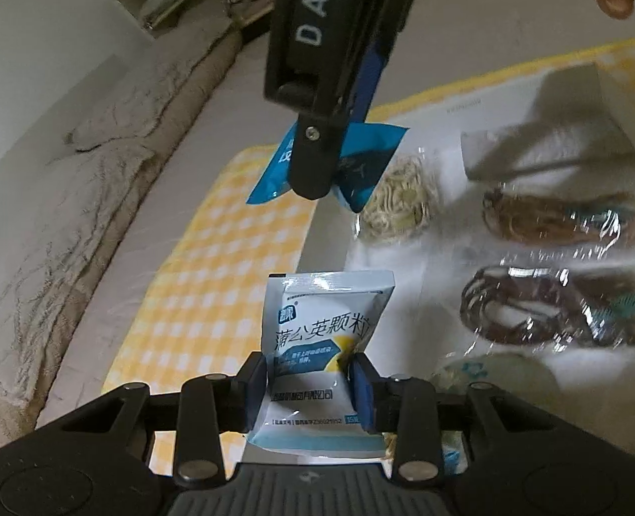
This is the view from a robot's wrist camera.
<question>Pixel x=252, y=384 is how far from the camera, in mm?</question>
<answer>Roughly 110 mm.</answer>
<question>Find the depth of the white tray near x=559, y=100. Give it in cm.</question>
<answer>Close to 25.6 cm.</answer>
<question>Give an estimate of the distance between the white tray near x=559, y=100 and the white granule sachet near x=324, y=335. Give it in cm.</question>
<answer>approx 29.3 cm</answer>
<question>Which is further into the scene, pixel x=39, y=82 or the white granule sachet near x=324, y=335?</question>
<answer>Pixel x=39, y=82 is more distant.</answer>
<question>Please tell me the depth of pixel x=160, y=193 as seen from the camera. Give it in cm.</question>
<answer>It's about 79.6 cm away.</answer>
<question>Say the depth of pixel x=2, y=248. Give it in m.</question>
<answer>Close to 0.719 m.</answer>
